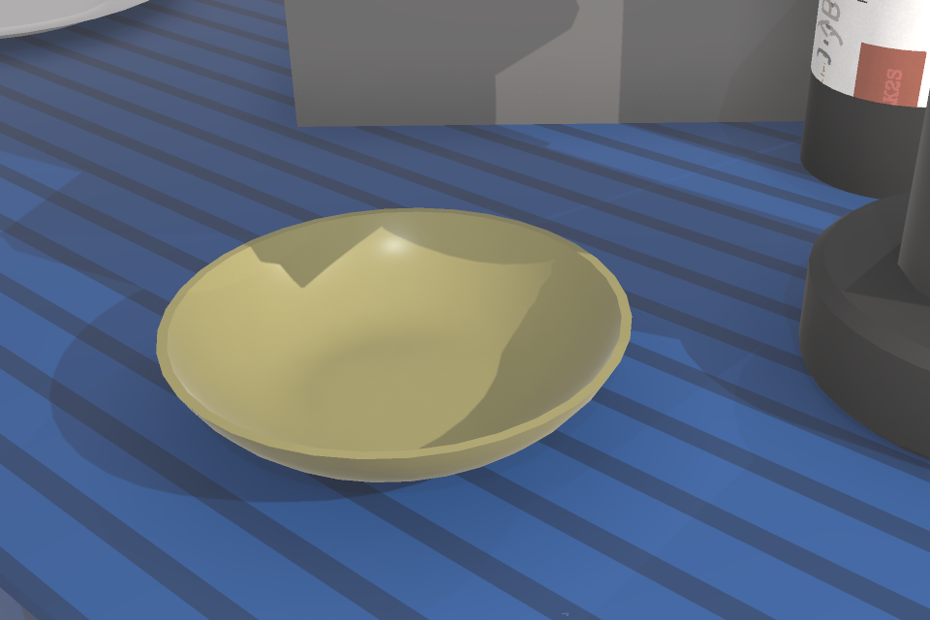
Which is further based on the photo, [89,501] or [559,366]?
[559,366]

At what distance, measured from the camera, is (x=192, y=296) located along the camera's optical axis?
14.57 inches

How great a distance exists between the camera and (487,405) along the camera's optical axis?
14.25 inches

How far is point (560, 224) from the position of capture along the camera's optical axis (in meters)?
0.471

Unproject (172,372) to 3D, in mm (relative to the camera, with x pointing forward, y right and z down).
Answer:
(331, -80, 17)

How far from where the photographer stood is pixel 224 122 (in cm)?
57.0

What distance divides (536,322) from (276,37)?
0.353 metres

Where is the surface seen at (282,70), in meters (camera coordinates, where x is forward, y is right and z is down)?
(0.629, -0.095, -0.125)

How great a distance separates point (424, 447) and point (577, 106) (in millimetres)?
254

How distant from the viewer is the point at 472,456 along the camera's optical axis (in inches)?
11.96

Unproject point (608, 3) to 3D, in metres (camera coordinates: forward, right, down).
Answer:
(0.527, 0.063, -0.134)

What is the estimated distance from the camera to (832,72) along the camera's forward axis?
0.475 metres

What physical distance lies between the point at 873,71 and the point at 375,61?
0.215 meters

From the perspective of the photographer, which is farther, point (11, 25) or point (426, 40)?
point (11, 25)

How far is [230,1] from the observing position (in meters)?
0.736

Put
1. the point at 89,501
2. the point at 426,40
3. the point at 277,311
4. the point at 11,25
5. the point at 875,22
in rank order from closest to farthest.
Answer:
the point at 89,501, the point at 277,311, the point at 875,22, the point at 426,40, the point at 11,25

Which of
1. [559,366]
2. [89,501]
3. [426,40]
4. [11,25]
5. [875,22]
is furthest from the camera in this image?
[11,25]

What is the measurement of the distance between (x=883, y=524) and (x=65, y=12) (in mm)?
575

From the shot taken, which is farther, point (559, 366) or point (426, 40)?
point (426, 40)

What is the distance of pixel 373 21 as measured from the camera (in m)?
0.535

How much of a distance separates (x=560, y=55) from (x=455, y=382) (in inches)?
8.70

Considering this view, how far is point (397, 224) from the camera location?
41.2 cm
